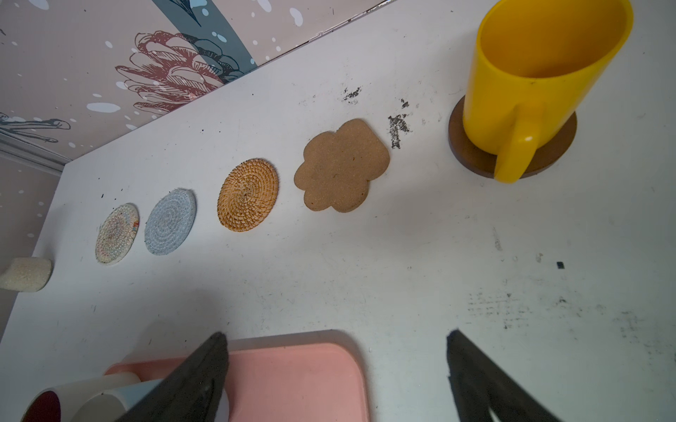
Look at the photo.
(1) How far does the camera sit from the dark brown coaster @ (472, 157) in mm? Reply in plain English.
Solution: From the viewpoint of this photo, the dark brown coaster @ (472, 157) is 244 millimeters away.
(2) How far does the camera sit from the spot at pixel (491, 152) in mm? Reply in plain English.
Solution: From the viewpoint of this photo, the spot at pixel (491, 152) is 226 millimeters away.
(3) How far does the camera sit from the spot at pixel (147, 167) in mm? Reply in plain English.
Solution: From the viewpoint of this photo, the spot at pixel (147, 167) is 475 millimeters away.
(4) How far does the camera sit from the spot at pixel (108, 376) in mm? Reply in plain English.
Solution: From the viewpoint of this photo, the spot at pixel (108, 376) is 293 millimeters away.
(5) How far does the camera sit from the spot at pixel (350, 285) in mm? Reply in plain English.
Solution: From the viewpoint of this photo, the spot at pixel (350, 285) is 260 millimeters away.
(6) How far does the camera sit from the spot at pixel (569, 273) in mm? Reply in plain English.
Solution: From the viewpoint of this photo, the spot at pixel (569, 273) is 198 millimeters away.
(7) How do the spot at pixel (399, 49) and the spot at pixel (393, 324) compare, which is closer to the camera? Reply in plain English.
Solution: Of the spot at pixel (399, 49) and the spot at pixel (393, 324), the shallower in depth is the spot at pixel (393, 324).
